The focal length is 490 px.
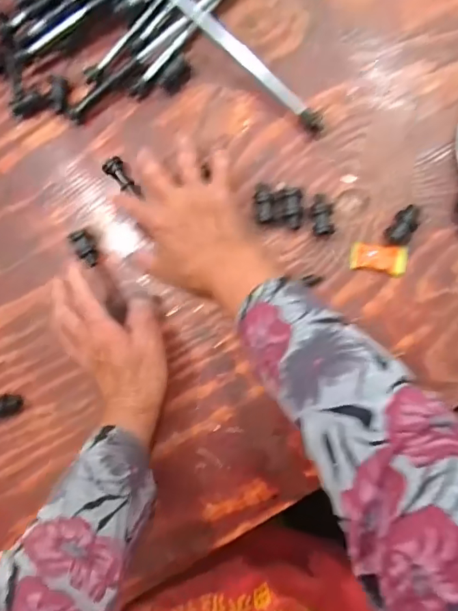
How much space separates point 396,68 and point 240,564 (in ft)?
1.910

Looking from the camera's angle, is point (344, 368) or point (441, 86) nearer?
point (344, 368)

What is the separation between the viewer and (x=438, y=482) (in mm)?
220

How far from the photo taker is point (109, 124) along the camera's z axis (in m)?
0.505

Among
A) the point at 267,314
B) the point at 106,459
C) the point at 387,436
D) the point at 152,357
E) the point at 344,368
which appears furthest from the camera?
the point at 152,357

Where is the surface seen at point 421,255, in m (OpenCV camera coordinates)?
(0.178, -0.046, 0.451)

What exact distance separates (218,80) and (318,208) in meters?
0.163

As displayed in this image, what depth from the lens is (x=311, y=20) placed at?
475 millimetres

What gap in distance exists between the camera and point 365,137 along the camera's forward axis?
1.518ft

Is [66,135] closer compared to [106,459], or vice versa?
[106,459]

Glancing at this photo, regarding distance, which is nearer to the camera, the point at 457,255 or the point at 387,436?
the point at 387,436

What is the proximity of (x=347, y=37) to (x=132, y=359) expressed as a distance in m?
0.367

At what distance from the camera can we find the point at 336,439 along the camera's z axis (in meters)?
0.271

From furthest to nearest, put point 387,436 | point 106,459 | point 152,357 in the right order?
point 152,357 > point 106,459 > point 387,436

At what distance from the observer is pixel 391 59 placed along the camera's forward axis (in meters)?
0.462

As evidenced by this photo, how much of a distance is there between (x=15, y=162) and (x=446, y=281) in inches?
17.75

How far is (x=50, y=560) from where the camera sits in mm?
336

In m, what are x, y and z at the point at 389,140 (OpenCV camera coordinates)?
(0.153, -0.157, 0.465)

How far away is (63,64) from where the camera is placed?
51.1cm

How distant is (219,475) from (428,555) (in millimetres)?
303

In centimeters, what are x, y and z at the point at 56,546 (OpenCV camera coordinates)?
(-12.1, 16.9, 34.1)

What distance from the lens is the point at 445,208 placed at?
44.5cm
